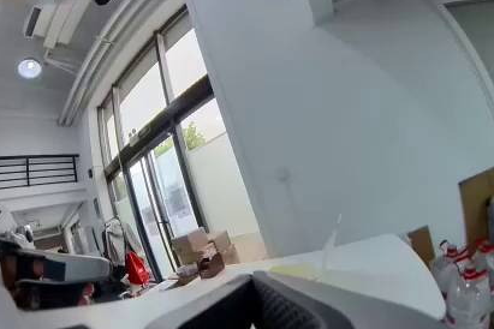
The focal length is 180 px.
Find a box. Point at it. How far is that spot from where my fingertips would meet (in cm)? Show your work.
Where the fingertips would meet: at (241, 268), depth ≈ 10.7 cm
Box: at (192, 241), depth ≈ 152.3 cm
Ahead = object depth - fingertip depth = 152.3 - 10.7 = 141.6 cm
Right of the fingertips ≈ -52.5 cm
Down from the fingertips ≈ 47.0 cm
Straight-line distance = √(ahead² + right² + down²) = √(141.6² + (-52.5)² + 47.0²) = 158.2 cm
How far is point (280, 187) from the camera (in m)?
1.552
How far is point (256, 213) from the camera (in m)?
1.667
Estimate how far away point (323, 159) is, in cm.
138.3
